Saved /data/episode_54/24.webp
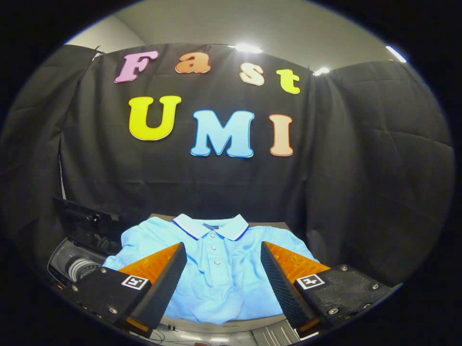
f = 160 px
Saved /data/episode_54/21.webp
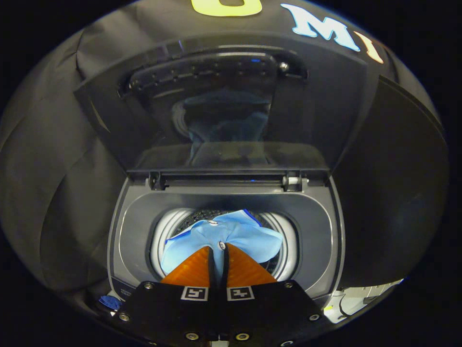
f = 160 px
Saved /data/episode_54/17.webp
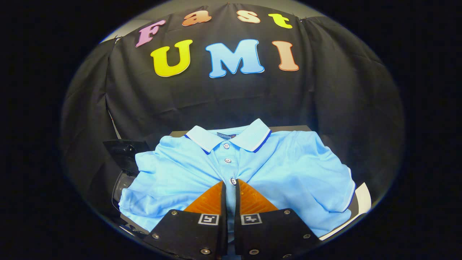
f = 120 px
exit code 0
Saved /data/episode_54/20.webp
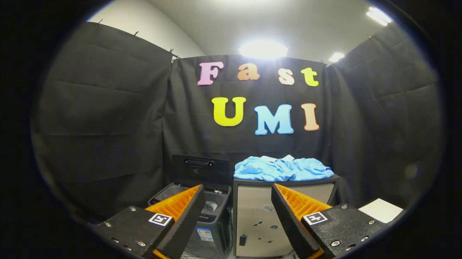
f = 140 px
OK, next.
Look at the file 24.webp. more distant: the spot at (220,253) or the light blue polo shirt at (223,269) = the spot at (220,253)
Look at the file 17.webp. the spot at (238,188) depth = 11.9 centimetres
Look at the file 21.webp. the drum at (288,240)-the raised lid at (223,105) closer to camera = the raised lid
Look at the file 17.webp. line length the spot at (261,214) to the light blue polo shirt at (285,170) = 10.4 centimetres
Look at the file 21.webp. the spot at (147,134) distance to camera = 19.1 centimetres
